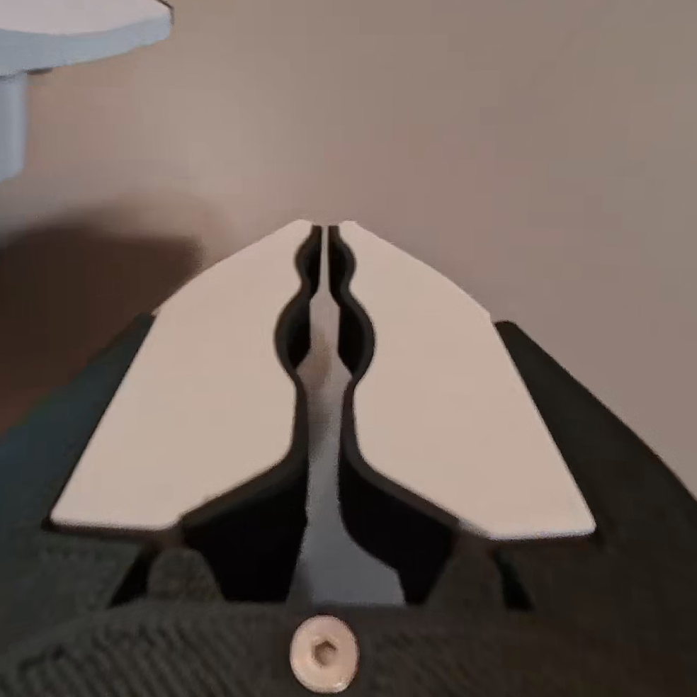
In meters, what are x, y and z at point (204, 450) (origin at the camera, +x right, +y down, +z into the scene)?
(-0.019, 0.012, 0.076)

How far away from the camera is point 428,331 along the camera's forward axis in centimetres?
9.6

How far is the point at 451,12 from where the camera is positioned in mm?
231

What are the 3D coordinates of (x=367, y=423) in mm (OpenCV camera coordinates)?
(3, 9, 81)

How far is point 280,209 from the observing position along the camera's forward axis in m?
0.198

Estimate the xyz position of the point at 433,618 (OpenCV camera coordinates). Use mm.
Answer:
(8, 24, 58)

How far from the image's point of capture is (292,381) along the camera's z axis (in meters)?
0.086

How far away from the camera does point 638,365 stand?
0.585 feet

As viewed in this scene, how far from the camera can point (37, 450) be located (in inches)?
2.93

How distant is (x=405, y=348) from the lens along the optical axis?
0.092m

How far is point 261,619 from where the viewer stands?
5.7 centimetres

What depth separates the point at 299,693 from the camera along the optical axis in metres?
0.053

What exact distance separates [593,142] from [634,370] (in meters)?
0.088
